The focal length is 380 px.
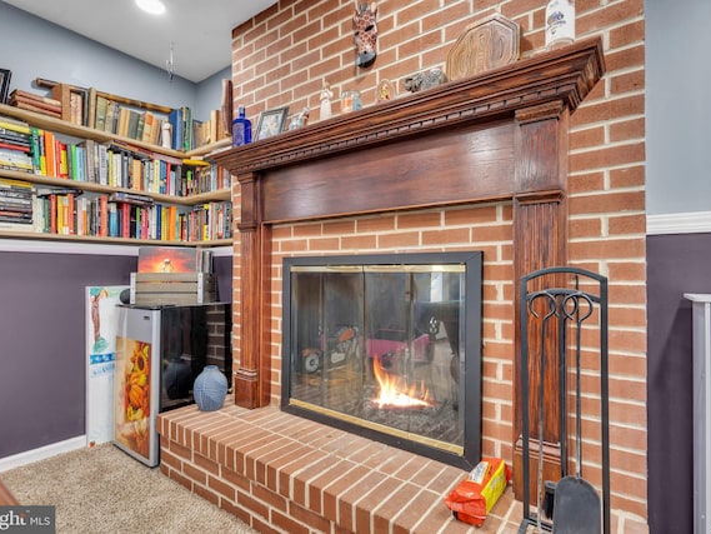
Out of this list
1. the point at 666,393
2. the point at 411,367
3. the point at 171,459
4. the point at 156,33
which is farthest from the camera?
the point at 156,33

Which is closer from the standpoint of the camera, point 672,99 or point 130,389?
point 672,99

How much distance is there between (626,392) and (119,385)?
265 cm

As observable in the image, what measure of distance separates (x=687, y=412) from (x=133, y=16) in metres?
3.26

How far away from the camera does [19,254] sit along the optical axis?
2283 mm

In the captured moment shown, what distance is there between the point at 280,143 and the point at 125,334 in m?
1.55

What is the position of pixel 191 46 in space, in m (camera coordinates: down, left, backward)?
(-1.48, 1.10, -2.61)

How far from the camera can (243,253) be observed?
2.12 m

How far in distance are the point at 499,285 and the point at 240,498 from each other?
1.40 metres

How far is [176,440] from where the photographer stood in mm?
1915

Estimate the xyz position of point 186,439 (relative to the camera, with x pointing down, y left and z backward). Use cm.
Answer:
(82, 80, -185)

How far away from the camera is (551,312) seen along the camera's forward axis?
3.57 feet

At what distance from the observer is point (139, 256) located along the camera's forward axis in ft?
8.39

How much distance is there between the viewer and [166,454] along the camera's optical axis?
203 cm

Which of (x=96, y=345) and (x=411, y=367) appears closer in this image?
(x=411, y=367)

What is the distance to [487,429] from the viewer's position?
1.38 meters

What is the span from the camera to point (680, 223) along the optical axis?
3.79ft

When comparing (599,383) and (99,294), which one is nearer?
(599,383)

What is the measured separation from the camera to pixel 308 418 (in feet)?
6.20

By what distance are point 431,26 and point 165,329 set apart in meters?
2.01

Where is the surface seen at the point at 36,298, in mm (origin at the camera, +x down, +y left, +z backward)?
(186, 1893, -2347)

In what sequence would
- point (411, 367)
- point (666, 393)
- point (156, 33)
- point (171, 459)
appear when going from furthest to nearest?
point (156, 33)
point (171, 459)
point (411, 367)
point (666, 393)

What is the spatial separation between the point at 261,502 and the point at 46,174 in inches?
86.6
